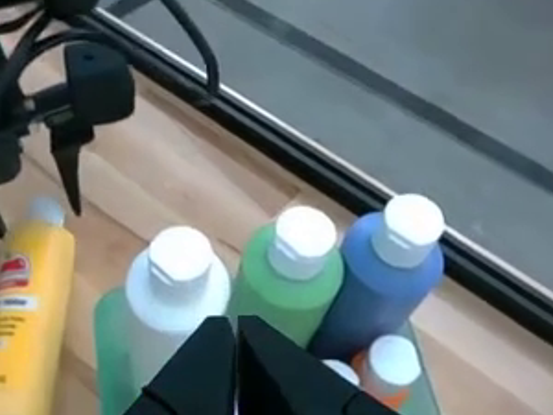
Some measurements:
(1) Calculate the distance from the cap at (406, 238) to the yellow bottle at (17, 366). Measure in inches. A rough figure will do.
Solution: approx 9 inches
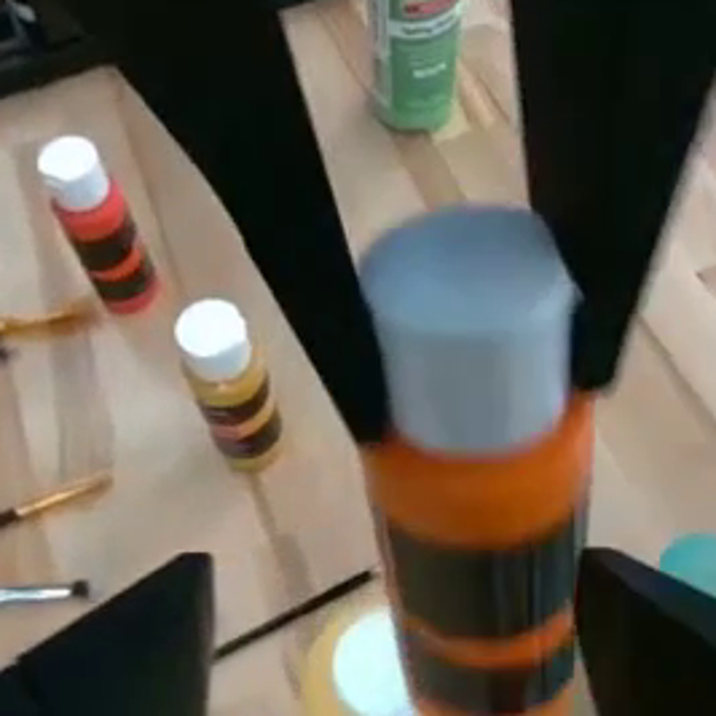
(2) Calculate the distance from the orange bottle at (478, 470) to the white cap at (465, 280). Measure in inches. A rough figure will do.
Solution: approx 1 inch
